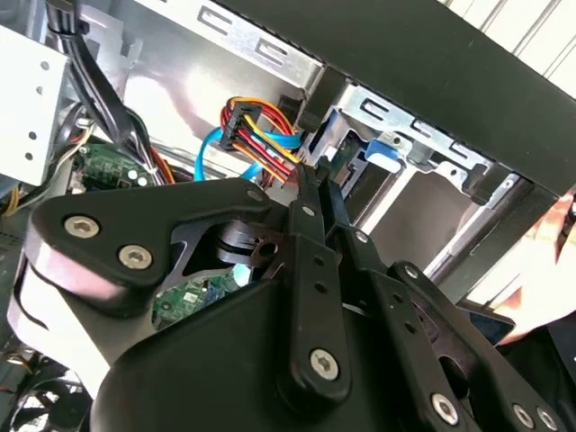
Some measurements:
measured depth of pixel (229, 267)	11.0 cm
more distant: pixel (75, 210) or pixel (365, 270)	Pixel (365, 270)
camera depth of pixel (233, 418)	5.6 cm
